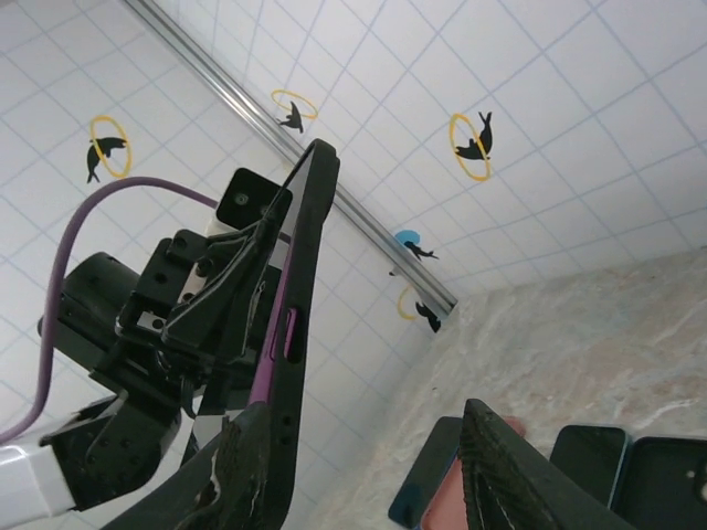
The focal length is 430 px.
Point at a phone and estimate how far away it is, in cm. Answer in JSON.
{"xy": [588, 452], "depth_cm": 37.7}
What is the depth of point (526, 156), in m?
0.55
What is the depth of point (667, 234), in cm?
50.3
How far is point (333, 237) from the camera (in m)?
0.87
